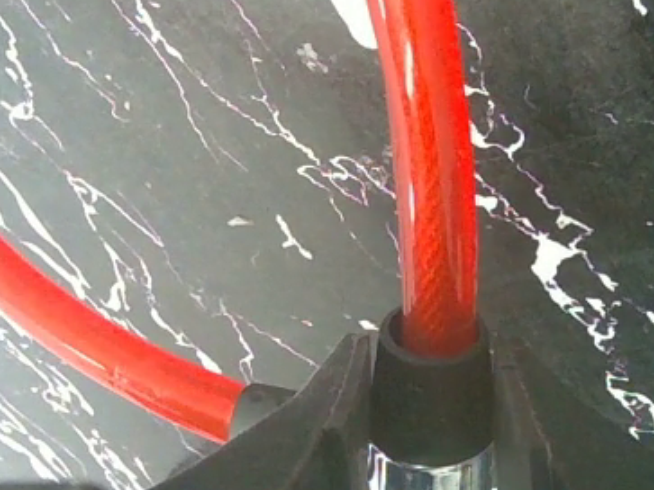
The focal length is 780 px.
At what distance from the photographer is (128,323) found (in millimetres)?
330

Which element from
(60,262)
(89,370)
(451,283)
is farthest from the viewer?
(60,262)

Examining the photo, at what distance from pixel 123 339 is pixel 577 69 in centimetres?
11.4

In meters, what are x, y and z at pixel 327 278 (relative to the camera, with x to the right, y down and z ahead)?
(0.001, 0.010, 0.233)

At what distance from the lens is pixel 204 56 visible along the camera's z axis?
0.20 metres

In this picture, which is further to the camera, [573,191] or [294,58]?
[294,58]

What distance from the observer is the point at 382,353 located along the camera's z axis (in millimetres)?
137

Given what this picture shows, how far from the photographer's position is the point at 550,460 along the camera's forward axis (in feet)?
0.27

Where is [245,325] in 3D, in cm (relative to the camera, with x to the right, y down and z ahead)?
(-2.7, 2.8, 27.7)

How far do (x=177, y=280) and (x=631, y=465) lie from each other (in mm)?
222

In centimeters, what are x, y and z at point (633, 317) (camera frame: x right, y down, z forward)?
(7.2, 1.7, 17.5)

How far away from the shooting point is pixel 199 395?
0.17 m

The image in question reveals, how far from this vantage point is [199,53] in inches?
8.05

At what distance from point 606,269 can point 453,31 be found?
7.9 centimetres

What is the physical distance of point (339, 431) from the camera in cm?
9.7

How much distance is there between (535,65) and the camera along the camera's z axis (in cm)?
15.0

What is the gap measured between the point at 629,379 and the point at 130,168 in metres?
0.16

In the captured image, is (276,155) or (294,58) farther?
(276,155)

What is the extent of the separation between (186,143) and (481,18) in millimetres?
107

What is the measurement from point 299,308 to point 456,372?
12.3 cm

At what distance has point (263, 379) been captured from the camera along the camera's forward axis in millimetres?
295

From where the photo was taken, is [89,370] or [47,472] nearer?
[89,370]

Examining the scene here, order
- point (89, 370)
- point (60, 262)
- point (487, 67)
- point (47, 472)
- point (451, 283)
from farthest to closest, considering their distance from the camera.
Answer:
point (47, 472)
point (60, 262)
point (89, 370)
point (487, 67)
point (451, 283)
